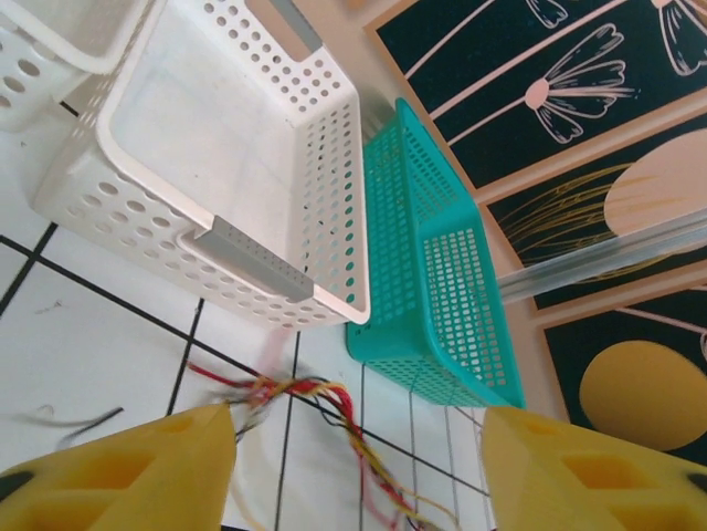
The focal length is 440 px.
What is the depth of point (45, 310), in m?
0.216
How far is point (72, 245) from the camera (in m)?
0.239
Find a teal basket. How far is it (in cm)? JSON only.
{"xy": [418, 257], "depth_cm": 38.5}
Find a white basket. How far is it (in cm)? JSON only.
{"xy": [207, 126], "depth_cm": 36.6}
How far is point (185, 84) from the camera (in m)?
0.360
